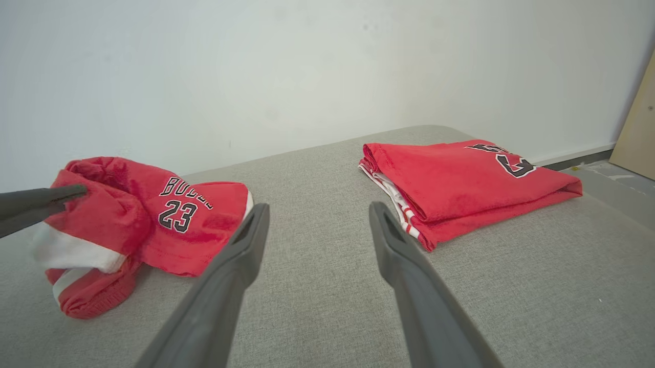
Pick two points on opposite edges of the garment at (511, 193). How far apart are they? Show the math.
Actual size: about 21.4 cm
Edge pixels: (391, 197), (581, 191)
Apparent size = sqrt((581 - 391)^2 + (197 - 191)^2) = 190 px
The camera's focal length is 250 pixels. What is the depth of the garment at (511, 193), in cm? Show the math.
Distance from the camera = focal length * actual size / apparent size = 250 * 21.4 / 190 = 28.2 cm
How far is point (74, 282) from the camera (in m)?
0.219
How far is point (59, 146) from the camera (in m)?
0.586
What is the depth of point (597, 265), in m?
0.205
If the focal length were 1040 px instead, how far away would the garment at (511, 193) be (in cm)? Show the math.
Distance from the camera = focal length * actual size / apparent size = 1040 * 21.4 / 190 = 117.1 cm
